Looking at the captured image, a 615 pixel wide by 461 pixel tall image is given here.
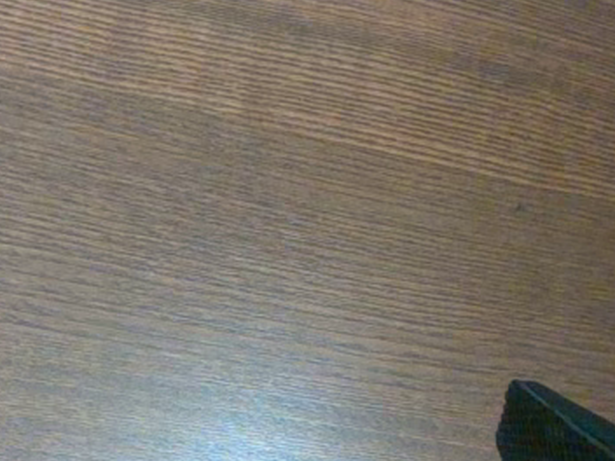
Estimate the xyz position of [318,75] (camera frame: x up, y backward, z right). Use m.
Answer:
(0.070, -0.258, 0.005)

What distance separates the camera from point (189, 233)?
0.244 m

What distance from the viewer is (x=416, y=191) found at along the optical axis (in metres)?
0.277

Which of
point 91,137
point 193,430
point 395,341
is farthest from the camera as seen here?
point 395,341

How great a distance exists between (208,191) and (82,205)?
54 mm

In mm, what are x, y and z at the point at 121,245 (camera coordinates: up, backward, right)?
(-6, -235, -80)

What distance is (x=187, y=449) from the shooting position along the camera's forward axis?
0.250m

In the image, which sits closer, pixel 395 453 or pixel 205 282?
pixel 205 282

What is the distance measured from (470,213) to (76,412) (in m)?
0.203

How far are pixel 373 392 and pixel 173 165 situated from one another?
0.140 meters

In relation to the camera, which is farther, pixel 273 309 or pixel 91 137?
pixel 273 309

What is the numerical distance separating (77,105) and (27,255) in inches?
2.63

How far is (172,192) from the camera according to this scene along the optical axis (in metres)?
0.241

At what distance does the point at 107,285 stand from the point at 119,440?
6.8 centimetres

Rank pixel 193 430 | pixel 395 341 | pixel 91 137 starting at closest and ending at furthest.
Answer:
1. pixel 91 137
2. pixel 193 430
3. pixel 395 341

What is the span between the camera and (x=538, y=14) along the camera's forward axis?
291mm

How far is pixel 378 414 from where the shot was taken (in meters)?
0.277

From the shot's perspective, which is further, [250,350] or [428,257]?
[428,257]

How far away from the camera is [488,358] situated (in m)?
0.294

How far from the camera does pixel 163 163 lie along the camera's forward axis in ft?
0.783

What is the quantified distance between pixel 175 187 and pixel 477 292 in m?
0.154

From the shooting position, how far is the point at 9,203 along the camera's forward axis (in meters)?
0.220

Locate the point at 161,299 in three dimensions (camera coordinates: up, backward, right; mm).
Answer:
(-30, -242, -64)
